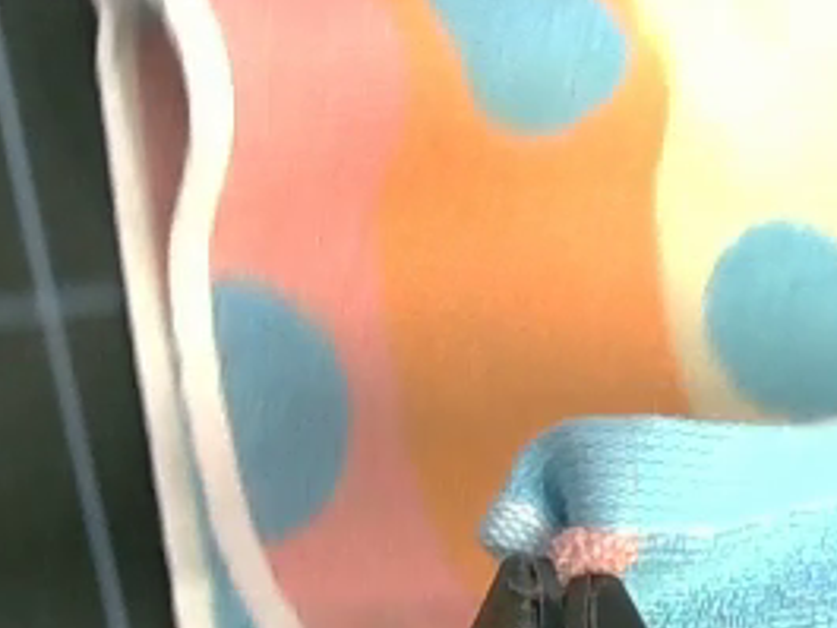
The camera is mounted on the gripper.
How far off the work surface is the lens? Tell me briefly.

It's 8.4in up.

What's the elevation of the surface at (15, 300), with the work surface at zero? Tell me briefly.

Its height is 0.0in.

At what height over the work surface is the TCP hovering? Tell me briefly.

I'd estimate 3.3in.

